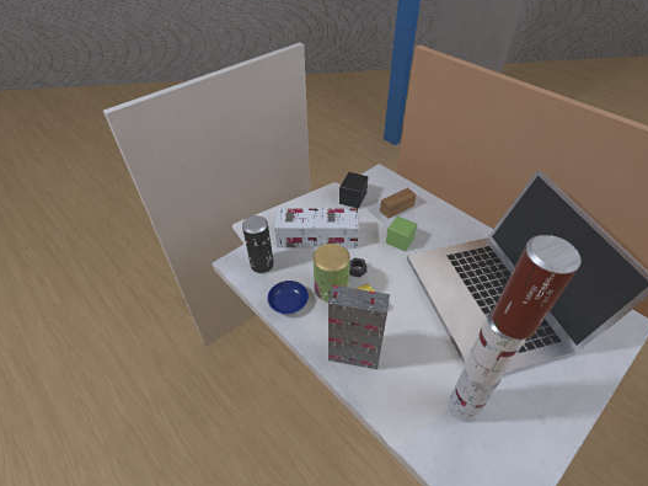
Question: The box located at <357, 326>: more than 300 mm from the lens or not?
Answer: Yes.

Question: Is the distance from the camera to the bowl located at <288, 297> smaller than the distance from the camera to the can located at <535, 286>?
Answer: No.

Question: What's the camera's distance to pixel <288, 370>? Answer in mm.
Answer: 1615 mm.

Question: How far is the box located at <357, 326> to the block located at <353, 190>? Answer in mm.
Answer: 455 mm.

